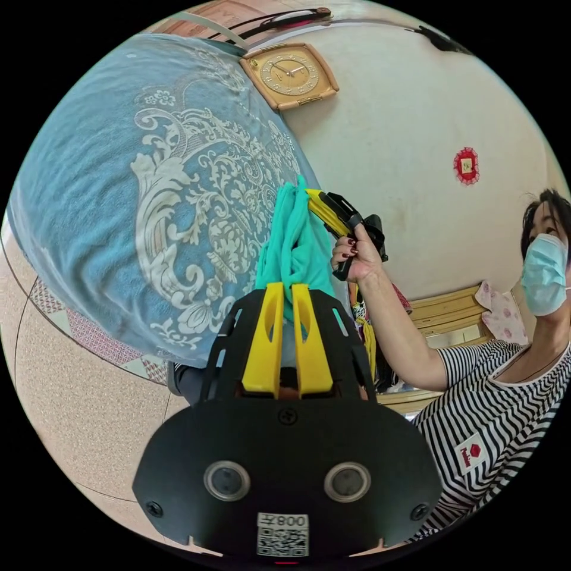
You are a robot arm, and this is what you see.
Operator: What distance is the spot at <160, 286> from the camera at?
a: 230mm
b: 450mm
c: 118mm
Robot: c: 118mm
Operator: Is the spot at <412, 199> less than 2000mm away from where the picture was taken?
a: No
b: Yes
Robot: b: Yes
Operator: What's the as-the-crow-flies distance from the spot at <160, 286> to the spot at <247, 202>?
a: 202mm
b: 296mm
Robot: a: 202mm
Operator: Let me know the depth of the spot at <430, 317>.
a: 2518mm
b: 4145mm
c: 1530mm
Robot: c: 1530mm
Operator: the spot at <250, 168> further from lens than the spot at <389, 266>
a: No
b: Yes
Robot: a: No
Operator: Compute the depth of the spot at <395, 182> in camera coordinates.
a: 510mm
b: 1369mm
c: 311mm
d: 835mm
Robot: d: 835mm
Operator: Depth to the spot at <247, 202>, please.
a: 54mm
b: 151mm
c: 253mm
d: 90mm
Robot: c: 253mm
